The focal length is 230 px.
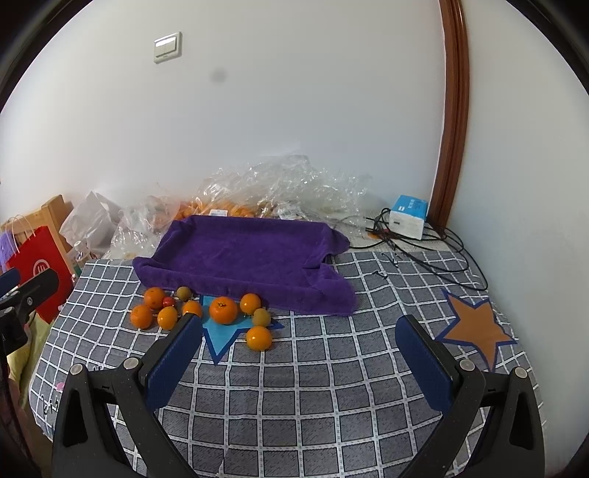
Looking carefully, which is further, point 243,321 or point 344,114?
point 344,114

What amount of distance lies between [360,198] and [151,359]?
1.827 ft

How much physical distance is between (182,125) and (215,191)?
8.74 inches

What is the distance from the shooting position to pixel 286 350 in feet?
0.914

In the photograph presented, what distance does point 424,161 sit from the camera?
1.851ft

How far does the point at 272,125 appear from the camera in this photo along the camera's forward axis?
52.0 centimetres

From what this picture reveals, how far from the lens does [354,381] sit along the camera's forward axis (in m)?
0.238

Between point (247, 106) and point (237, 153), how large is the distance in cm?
13.4

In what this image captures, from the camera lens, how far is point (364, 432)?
0.183 metres

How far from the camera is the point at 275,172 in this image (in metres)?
0.562

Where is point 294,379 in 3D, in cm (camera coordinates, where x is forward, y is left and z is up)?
(24.3, 0.5, -15.7)

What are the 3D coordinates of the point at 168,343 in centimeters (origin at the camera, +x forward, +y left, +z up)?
(7.6, 5.4, -3.8)

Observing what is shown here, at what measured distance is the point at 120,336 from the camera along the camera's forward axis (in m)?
0.262

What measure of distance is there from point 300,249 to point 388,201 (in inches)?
14.01

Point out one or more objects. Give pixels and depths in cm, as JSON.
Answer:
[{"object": "fruits", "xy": [224, 311], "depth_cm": 29.8}, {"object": "orange star", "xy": [475, 324], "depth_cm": 28.4}, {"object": "purple towel tray", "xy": [247, 254], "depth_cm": 44.3}]

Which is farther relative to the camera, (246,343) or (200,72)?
(200,72)

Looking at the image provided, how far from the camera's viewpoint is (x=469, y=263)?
46.3cm

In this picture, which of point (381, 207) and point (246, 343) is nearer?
point (246, 343)
